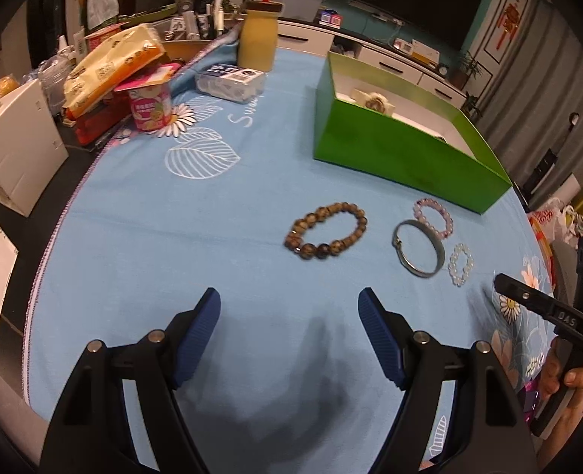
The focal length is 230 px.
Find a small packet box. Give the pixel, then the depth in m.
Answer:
[231,82], 0.245 m

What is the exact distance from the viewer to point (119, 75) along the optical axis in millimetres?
142

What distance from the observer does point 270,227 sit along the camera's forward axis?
0.182 meters

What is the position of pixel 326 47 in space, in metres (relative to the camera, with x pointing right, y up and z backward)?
(0.279, 1.440, -1.317)

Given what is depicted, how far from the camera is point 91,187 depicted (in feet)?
0.529

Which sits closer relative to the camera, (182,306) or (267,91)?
(182,306)

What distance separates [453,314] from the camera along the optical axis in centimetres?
17.3

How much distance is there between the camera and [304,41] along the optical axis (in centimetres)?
127.9

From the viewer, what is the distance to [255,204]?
0.189 metres

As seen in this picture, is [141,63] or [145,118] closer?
[141,63]

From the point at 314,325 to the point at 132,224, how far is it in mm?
160

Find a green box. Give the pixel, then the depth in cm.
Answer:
(398,153), 20.8 cm

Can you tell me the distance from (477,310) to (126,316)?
1.054 feet

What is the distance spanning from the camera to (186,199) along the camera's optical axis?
178 millimetres

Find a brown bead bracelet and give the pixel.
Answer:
(326, 236)

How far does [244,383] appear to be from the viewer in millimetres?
121

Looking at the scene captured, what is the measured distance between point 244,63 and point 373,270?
393mm

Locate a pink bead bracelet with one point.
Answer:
[434,217]

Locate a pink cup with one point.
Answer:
[151,105]

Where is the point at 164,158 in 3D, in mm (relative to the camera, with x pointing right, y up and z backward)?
(-125, 77, -195)

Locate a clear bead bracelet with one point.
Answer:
(461, 263)

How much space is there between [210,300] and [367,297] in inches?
2.96

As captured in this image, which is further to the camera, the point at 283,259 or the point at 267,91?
the point at 267,91
